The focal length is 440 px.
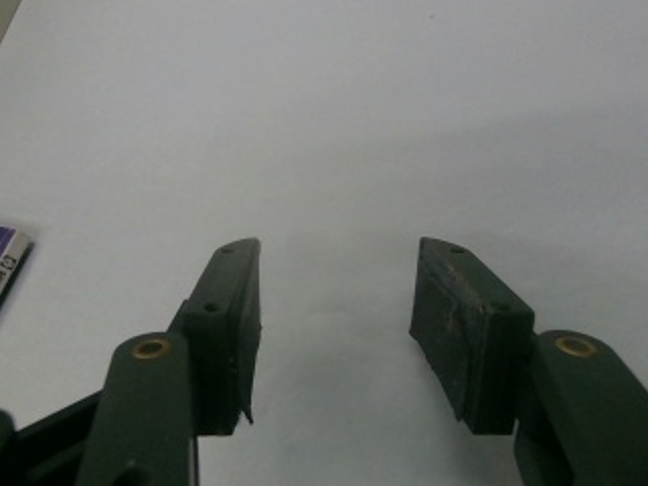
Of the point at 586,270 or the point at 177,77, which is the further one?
the point at 177,77

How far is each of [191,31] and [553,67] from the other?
0.551ft

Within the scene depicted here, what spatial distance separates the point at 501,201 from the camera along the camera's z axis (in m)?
0.124

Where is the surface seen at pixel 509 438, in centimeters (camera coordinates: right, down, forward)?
(3.8, 4.1, 9.3)

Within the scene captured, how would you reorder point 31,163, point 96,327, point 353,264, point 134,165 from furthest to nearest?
point 31,163 > point 134,165 > point 96,327 > point 353,264

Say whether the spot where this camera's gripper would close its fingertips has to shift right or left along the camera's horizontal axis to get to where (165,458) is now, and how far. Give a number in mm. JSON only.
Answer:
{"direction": "left", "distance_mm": 20}

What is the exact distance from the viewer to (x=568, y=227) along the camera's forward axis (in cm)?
11.5

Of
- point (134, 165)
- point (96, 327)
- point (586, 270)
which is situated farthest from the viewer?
point (134, 165)

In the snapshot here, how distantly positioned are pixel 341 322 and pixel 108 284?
0.300 feet

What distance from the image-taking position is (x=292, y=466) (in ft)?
0.360

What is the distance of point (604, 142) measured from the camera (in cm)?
12.3

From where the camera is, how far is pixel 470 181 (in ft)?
0.427

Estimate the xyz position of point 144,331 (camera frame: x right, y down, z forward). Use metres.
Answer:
(-0.059, 0.029, 0.142)

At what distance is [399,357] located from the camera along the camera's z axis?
0.114 metres

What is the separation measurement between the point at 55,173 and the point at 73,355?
99 millimetres

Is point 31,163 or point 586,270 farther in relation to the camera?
point 31,163

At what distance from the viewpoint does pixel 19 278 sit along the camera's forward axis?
176 mm

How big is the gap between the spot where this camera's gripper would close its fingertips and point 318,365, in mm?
28

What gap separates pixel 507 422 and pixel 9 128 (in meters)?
0.281

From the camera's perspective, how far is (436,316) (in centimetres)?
8.5

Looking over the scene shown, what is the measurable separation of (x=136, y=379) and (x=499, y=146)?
0.116 metres

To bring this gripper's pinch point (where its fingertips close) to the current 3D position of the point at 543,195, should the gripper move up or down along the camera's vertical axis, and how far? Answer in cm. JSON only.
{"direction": "up", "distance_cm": 1.9}

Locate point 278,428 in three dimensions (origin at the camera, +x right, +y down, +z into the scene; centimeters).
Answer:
(-1.2, 4.9, 11.5)

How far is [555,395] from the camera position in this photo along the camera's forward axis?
2.35 inches

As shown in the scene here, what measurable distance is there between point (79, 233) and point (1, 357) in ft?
0.179

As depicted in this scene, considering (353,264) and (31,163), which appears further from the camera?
(31,163)

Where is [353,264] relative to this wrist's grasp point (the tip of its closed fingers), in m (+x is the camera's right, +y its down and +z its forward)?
(0.006, 0.000, 0.017)
